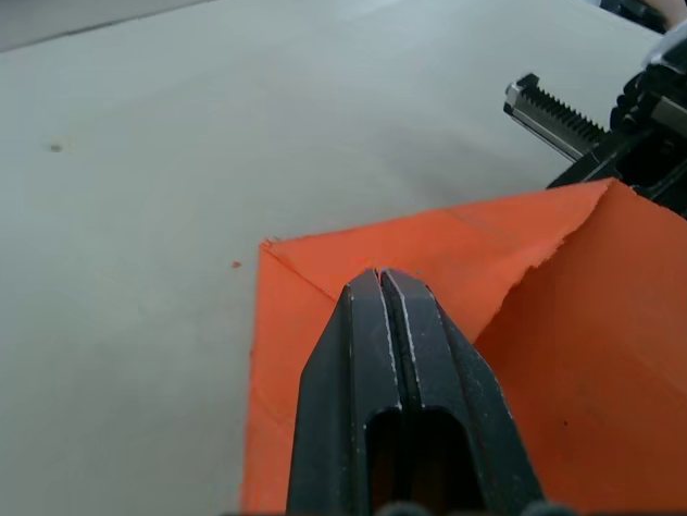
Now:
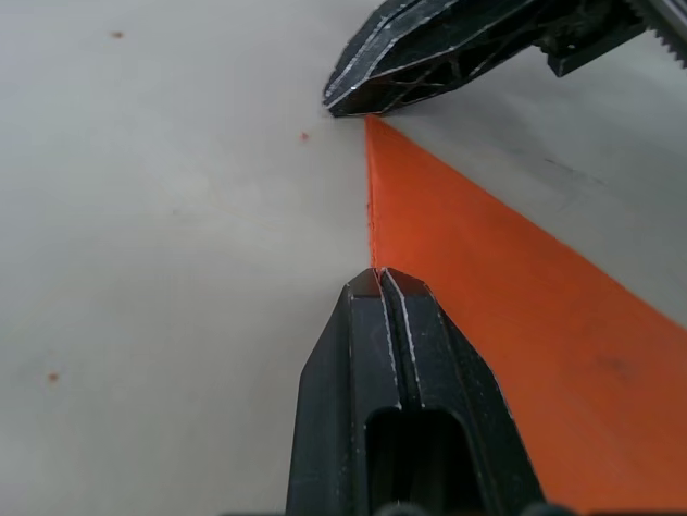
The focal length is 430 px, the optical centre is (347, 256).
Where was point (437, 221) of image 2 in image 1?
hidden
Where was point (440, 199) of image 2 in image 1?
hidden
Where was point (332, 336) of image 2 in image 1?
on the gripper
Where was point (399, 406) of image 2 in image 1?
on the gripper
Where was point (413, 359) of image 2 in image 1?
on the gripper
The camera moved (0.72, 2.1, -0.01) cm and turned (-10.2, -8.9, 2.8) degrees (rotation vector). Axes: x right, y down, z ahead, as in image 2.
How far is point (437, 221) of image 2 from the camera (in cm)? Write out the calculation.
Match in image 1: hidden, so can't triangulate
Depth by eye: about 11.3 cm
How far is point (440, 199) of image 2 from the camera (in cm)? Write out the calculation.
Match in image 1: hidden, so can't triangulate
Depth by eye: about 11.7 cm
